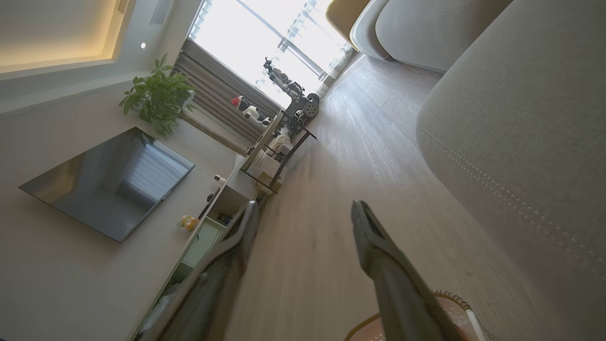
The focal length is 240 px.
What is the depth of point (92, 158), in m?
2.245
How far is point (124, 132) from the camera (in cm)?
269.1
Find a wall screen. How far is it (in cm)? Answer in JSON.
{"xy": [109, 184], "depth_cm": 213.6}
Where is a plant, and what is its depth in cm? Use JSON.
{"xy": [158, 100], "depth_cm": 333.1}
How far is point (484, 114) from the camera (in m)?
0.266
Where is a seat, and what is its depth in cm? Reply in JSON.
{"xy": [521, 119], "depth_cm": 22.4}
